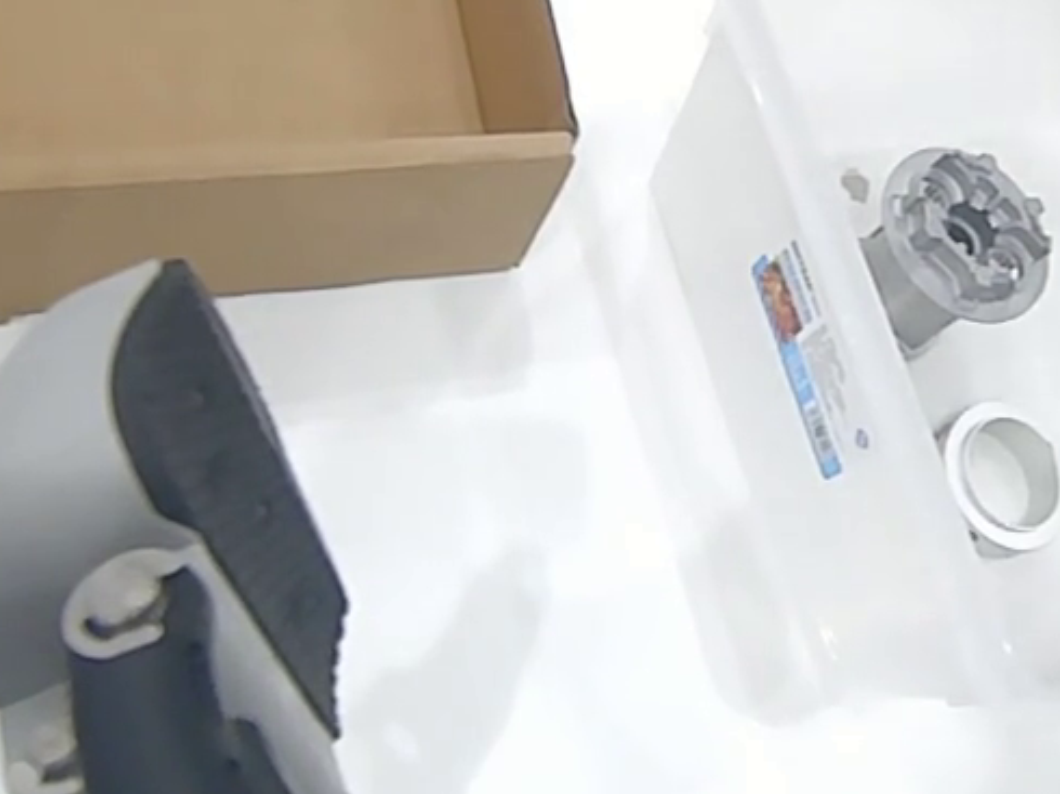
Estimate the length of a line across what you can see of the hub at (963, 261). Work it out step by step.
True size: about 5.6 cm
Edges: (922, 149), (986, 324)
Apparent size = sqrt((986 - 922)^2 + (324 - 149)^2) = 186 px
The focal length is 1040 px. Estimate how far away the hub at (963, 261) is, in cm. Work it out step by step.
Depth = focal length * true size / apparent size = 1040 * 5.6 / 186 = 31.3 cm
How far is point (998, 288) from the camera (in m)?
0.307
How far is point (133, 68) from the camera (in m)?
0.293
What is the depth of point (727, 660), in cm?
28.9
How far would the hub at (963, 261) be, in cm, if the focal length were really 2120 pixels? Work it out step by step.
Depth = focal length * true size / apparent size = 2120 * 5.6 / 186 = 63.8 cm
